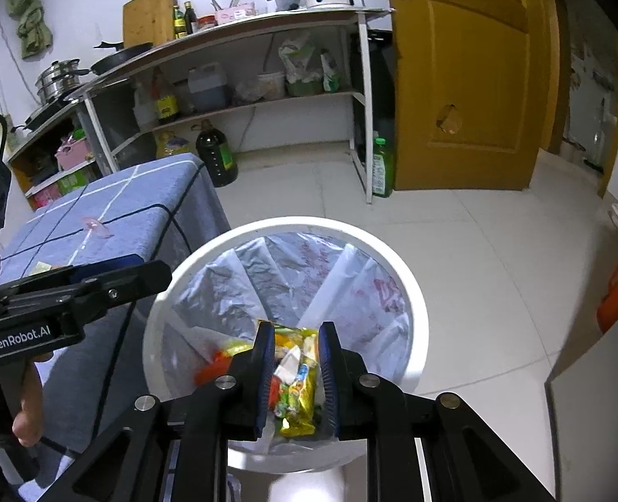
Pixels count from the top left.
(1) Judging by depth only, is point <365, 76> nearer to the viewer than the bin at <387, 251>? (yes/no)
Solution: no
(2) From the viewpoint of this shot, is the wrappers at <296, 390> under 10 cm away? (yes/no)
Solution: no
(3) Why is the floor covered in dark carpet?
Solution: It isn't carpeted; the floor is pale, shiny tile.
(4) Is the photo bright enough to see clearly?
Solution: Yes, the room is well lit and most things are easy to make out.
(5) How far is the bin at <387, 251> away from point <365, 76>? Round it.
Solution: 70 cm
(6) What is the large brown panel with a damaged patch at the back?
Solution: A wooden door
